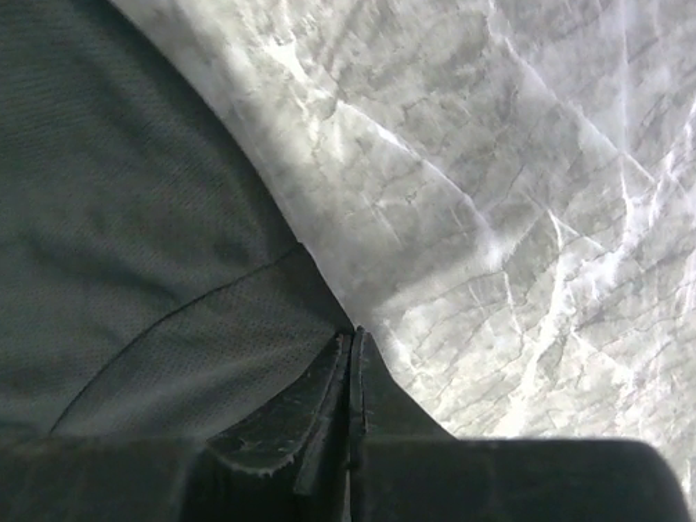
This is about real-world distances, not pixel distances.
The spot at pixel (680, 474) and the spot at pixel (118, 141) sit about 238 millimeters from each other.
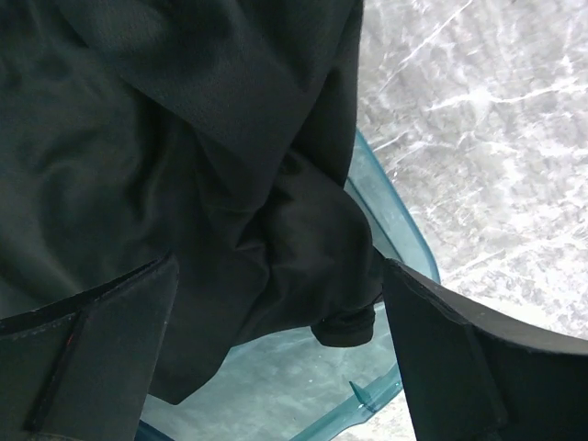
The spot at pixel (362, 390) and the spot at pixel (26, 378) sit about 179 millimeters from each other.
